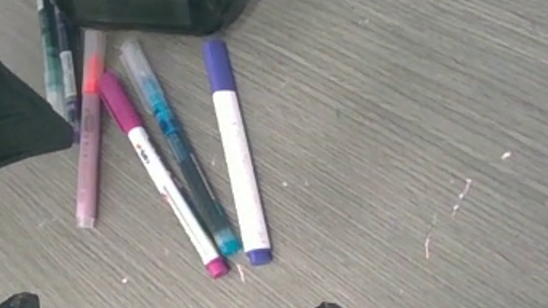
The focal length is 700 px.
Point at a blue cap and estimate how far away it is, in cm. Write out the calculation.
Position in the image: (215, 48)
Edge pixels: (212, 41), (224, 91)
Apparent size = sqrt((224 - 212)**2 + (91 - 41)**2) = 51 px
True size ~ 2.9 cm
Depth = focal length * true size / apparent size = 700 * 2.9 / 51 = 39.8 cm
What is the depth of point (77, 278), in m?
0.422
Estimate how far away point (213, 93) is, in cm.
36.4
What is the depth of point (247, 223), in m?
0.347
